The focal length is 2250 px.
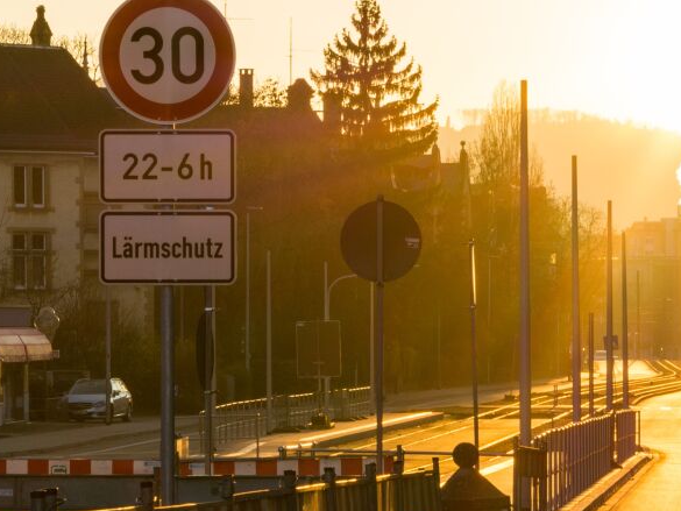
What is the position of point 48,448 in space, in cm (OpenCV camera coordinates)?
(-677, 448, 5197)

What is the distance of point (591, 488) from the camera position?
36.1 m

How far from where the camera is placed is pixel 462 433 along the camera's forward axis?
199ft

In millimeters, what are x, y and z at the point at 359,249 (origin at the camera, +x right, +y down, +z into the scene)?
(143, -43, 17269)

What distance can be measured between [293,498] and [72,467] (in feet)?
49.3

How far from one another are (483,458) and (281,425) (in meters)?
17.0

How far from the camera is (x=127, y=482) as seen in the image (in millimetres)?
19383

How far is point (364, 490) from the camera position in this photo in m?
13.3

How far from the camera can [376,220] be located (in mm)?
17168

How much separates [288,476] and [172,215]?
1.95m

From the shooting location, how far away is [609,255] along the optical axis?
72.1 metres

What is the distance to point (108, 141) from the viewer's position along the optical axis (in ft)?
32.3

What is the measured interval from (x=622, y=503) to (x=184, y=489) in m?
19.2

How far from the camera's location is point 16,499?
20.3 metres

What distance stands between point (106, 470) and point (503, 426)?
3685 centimetres

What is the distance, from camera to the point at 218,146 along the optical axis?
386 inches

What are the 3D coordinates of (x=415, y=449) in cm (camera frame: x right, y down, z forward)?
(171, 446, 5137)
